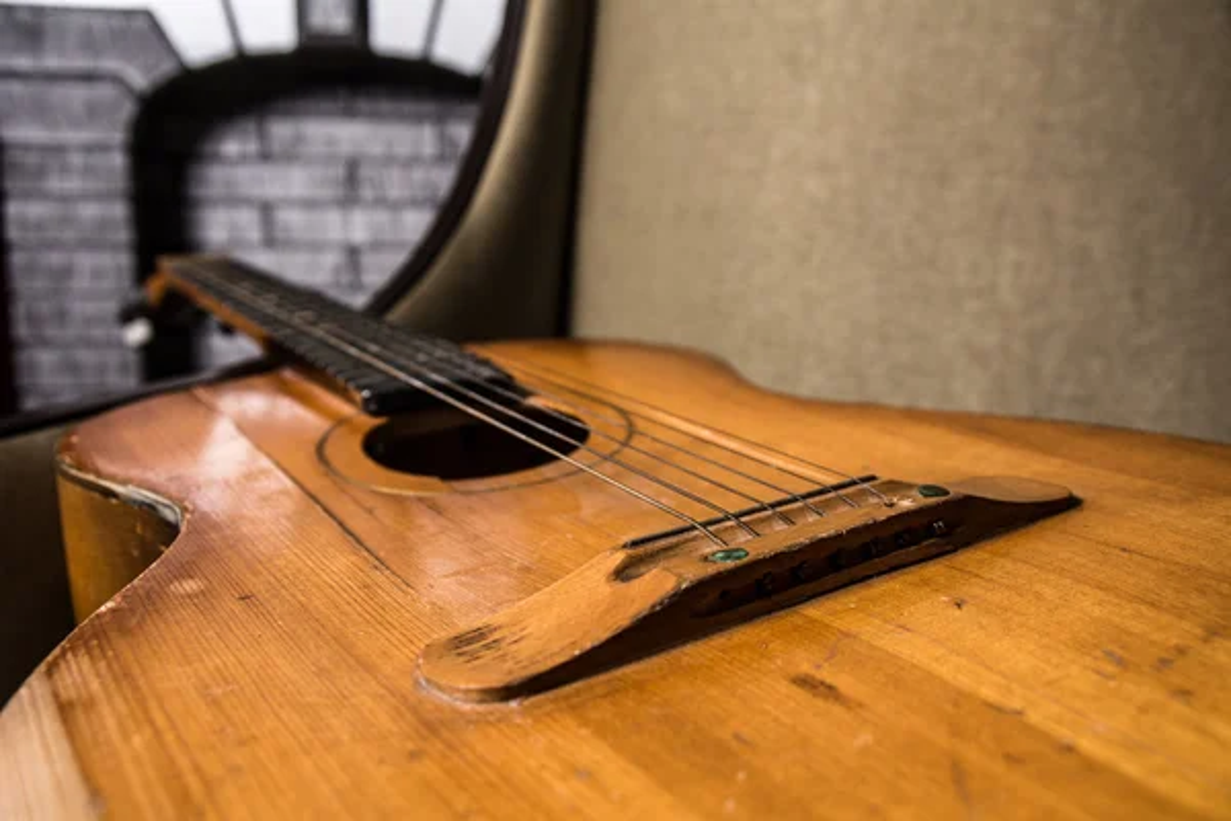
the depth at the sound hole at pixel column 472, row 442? 23.0 inches.
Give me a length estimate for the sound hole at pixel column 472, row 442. 3.7 inches.
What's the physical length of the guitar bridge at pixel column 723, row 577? 7.4 inches.
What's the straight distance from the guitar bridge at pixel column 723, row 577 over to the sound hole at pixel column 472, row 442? 9.0 inches.
